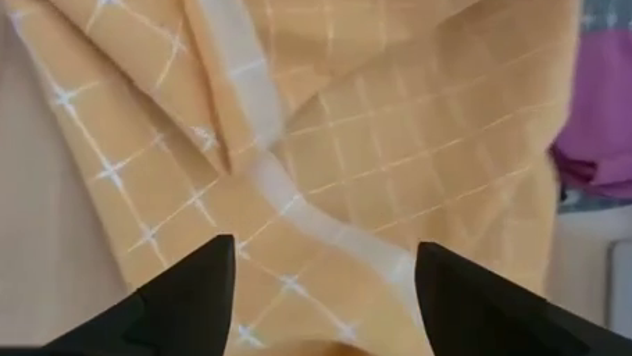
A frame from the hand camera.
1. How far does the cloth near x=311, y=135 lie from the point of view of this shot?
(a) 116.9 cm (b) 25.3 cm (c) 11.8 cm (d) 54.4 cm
b
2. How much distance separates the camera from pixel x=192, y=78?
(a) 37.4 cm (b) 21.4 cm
b
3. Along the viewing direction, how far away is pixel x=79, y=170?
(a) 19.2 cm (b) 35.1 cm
a
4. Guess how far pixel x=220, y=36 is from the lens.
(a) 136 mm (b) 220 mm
b
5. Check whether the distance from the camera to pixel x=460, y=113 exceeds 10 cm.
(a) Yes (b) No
a
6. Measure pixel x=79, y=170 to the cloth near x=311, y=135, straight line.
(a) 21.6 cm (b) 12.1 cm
b
